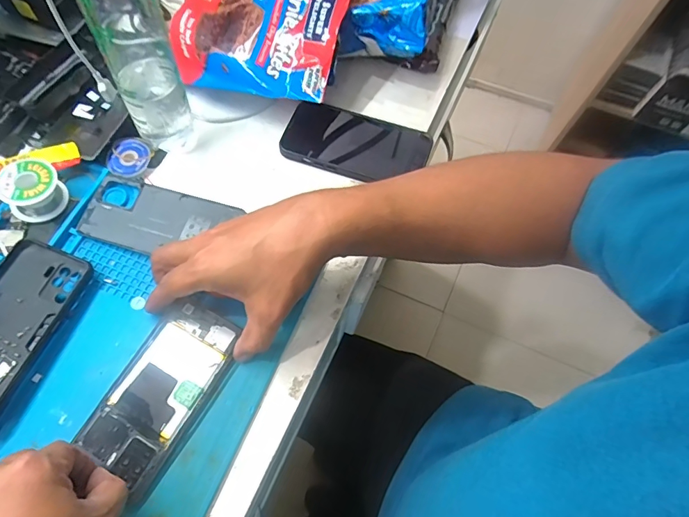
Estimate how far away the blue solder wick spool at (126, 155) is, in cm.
44.2
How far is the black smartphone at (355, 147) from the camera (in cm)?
44.2
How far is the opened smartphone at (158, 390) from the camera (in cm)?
35.3
